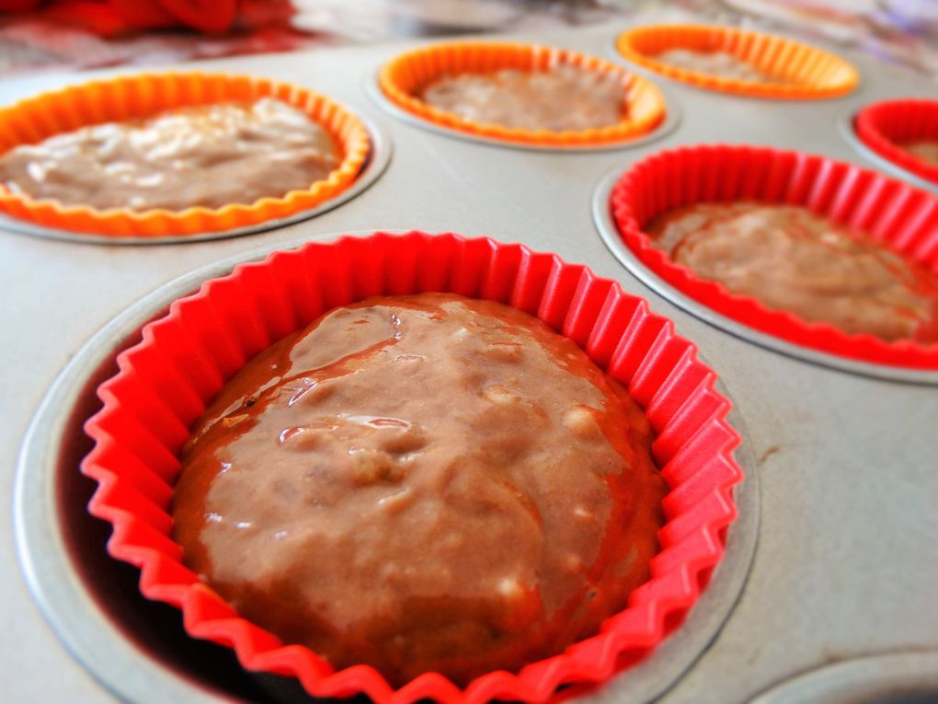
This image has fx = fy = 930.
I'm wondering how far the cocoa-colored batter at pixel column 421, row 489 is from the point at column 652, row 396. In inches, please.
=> 1.4 inches
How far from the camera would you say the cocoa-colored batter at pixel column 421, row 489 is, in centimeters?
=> 11.0 centimeters
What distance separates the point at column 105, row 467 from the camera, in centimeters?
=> 10.7 centimeters
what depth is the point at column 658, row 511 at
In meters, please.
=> 0.116 meters
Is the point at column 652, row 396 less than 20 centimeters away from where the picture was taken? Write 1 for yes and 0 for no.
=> 1
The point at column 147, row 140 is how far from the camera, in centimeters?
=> 16.1 centimeters
